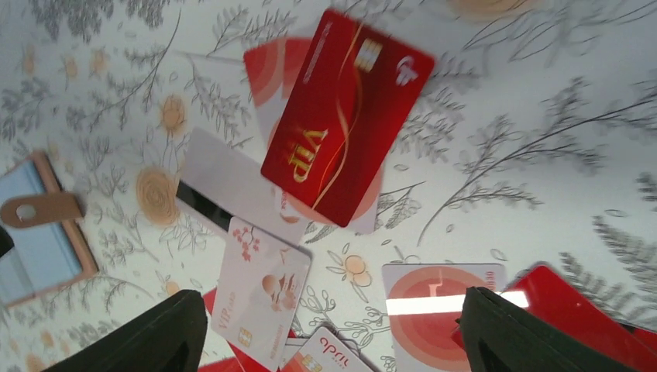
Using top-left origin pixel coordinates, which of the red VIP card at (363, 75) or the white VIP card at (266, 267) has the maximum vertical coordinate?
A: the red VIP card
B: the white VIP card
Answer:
B
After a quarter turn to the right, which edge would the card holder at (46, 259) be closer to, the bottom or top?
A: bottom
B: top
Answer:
B
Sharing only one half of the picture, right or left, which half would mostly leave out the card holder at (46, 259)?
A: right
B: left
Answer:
A
